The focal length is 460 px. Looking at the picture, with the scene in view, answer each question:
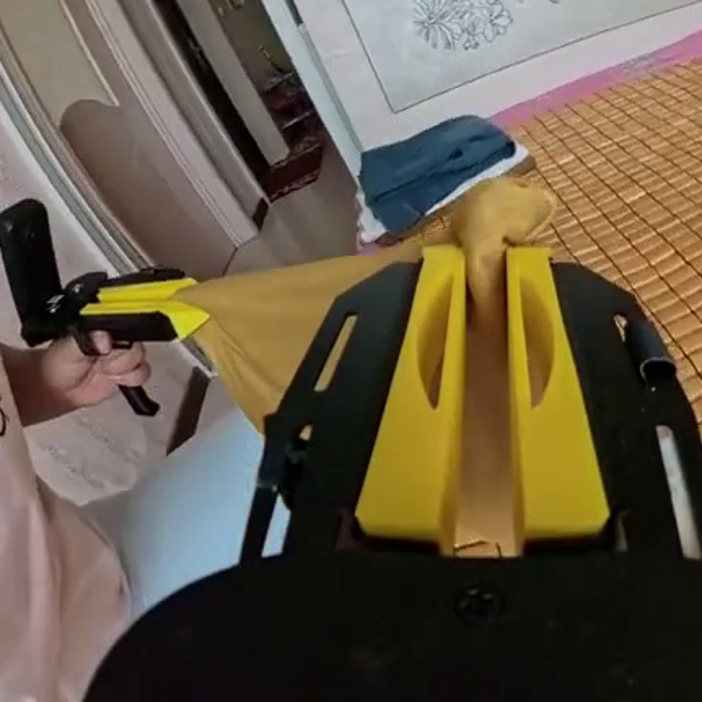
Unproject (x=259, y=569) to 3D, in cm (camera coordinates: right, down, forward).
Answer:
(-1.3, 2.9, 5.9)

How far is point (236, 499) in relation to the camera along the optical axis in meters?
0.453

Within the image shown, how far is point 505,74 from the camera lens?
82.9cm

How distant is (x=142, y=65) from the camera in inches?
73.01

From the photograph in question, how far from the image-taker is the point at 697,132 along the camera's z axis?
51.4cm

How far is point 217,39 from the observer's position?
2.797m

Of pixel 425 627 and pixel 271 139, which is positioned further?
pixel 271 139

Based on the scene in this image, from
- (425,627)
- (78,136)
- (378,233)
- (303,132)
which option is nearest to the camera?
(425,627)

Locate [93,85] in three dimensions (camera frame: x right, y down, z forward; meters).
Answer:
(-1.237, -1.074, 1.719)

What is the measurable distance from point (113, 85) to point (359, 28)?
1620 millimetres

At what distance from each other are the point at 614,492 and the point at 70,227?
5.062 feet

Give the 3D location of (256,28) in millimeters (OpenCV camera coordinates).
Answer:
(-1008, -2735, 3424)

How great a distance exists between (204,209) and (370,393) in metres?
2.482

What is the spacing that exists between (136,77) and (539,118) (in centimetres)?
198.6

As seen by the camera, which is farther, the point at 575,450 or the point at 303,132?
the point at 303,132

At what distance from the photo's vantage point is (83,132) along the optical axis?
166.8 centimetres

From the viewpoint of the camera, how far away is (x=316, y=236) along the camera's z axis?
2252mm

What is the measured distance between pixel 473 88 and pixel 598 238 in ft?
1.869

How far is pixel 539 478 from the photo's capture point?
65mm

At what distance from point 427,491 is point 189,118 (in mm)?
2659

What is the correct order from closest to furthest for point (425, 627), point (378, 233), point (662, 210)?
1. point (425, 627)
2. point (662, 210)
3. point (378, 233)

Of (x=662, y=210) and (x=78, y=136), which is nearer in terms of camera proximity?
(x=662, y=210)

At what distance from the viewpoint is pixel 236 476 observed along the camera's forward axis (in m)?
0.461
